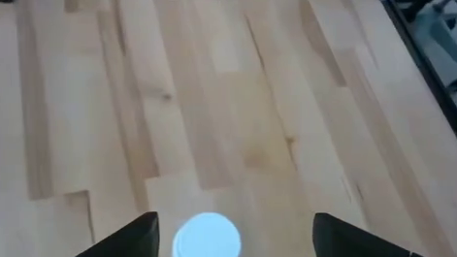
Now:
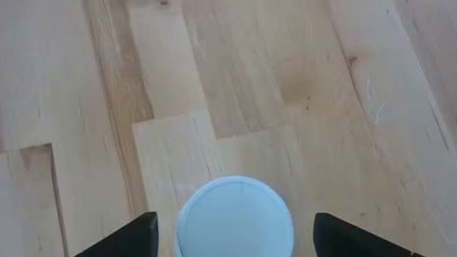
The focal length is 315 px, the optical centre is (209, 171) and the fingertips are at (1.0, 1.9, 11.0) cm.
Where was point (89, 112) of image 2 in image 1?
[115, 170]
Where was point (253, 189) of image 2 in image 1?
[223, 222]
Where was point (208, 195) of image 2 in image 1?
[195, 224]
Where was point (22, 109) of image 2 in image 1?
[67, 165]
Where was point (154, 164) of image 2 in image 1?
[159, 206]
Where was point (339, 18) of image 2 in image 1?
[282, 113]
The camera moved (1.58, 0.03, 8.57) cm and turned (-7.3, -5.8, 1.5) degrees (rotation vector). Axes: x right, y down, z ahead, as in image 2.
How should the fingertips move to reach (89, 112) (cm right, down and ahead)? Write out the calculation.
In image 1: (115, 170)
Lens distortion: small
With the camera's turn undone = (115, 170) rotated by (7.3, 5.8, -1.5) degrees = (148, 132)
Shift in x = 148 - 89 = 59 px
Pixels from centre = 148 - 209 = -61 px
Depth = (focal length * move right - pixels from centre * move ahead) / shift = (315 * 1.58 - (-61) * 8.57) / 59 = (497.7 - (-522.77)) / 59 = 1020.47 / 59 = 17.3 cm
Right of the camera = (x - centre x) * depth / focal length = (89 - 209) * 17.3 / 315 = -6.6 cm
Down from the camera = (y - centre y) * depth / focal length = (112 - 171) * 17.3 / 315 = -3.2 cm
Offset = (right, down, depth) - fingertips = (-6.6, -3.2, 17.3) - (1.0, 1.9, 11.0) = (-7.6, -5.1, 6.3) cm
Between the fingers? no
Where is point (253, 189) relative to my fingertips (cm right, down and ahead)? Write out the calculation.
In image 1: (223, 222)
Lens distortion: small
With the camera's turn undone = (223, 222) rotated by (7.3, 5.8, -1.5) degrees = (256, 181)
Shift in y = 181 - 189 = -8 px, too small to triangulate
Depth ≈ 9.7 cm
Right of the camera = (x - centre x) * depth / focal length = (253 - 209) * 9.7 / 315 = 1.4 cm
Down from the camera = (y - centre y) * depth / focal length = (189 - 171) * 9.7 / 315 = 0.6 cm
Offset = (right, down, depth) - fingertips = (1.4, 0.6, 9.7) - (1.0, 1.9, 11.0) = (0.4, -1.3, -1.3) cm
Between the fingers? maybe
